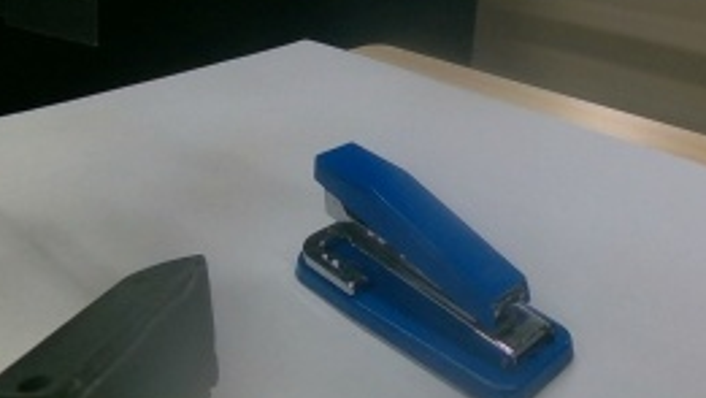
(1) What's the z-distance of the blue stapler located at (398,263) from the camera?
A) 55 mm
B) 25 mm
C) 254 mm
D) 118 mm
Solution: C
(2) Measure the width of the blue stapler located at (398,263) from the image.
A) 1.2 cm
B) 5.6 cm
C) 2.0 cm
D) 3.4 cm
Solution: B
